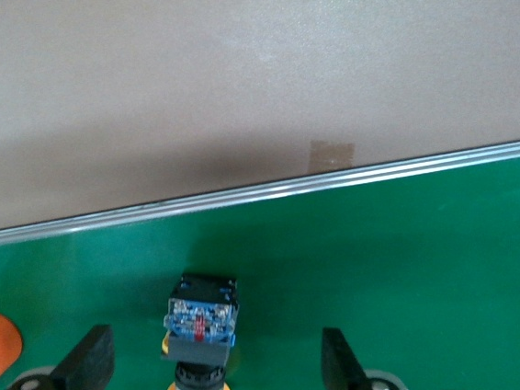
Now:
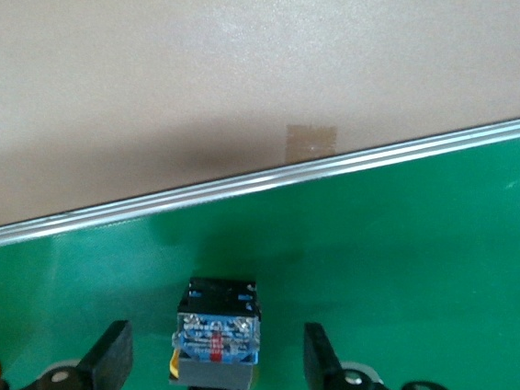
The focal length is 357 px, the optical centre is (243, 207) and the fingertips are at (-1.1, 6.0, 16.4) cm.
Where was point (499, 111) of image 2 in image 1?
[498, 135]
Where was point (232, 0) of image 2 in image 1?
[269, 34]
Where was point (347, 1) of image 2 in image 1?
[367, 38]
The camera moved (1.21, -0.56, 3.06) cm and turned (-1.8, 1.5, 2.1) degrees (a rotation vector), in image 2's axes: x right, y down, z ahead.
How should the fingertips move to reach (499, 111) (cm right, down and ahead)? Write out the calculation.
In image 1: (498, 135)
Lens distortion: small
Corrected for the turn = (498, 135) rotated by (1.8, -1.5, -2.1) degrees = (483, 116)
Shift in x = 483 - 499 = -16 px
Pixels from centre = 483 - 243 = 240 px
Depth = (focal length * move right - pixels from centre * move ahead) / shift = (357 * 1.21 - 240 * 3.06) / (-16) = (431.97 - 734.4) / (-16) = -302.43 / (-16) = 18.9 cm
Right of the camera = (x - centre x) * depth / focal length = (499 - 243) * 18.9 / 357 = 13.6 cm
Down from the camera = (y - centre y) * depth / focal length = (111 - 207) * 18.9 / 357 = -5.1 cm
From the fingertips = (right, down, depth) - fingertips = (13.6, -5.1, 18.9) - (-1.1, 6.0, 16.4) = (14.7, -11.1, 2.5) cm
Is that point where the fingertips would close? no
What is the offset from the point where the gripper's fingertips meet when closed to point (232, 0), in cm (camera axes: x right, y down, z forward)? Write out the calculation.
In image 1: (269, 34)
Lens distortion: small
Corrected for the turn = (269, 34) rotated by (1.8, -1.5, -2.1) degrees = (253, 19)
Shift in x = 253 - 232 = 21 px
Pixels from centre = 253 - 243 = 10 px
Depth = (focal length * move right - pixels from centre * move ahead) / shift = (357 * 1.21 - 10 * 3.06) / 21 = (431.97 - 30.6) / 21 = 401.37 / 21 = 19.1 cm
Right of the camera = (x - centre x) * depth / focal length = (232 - 243) * 19.1 / 357 = -0.6 cm
Down from the camera = (y - centre y) * depth / focal length = (0 - 207) * 19.1 / 357 = -11.1 cm
From the fingertips = (right, down, depth) - fingertips = (-0.6, -11.1, 19.1) - (-1.1, 6.0, 16.4) = (0.5, -17.1, 2.7) cm
Is that point where the fingertips would close? no
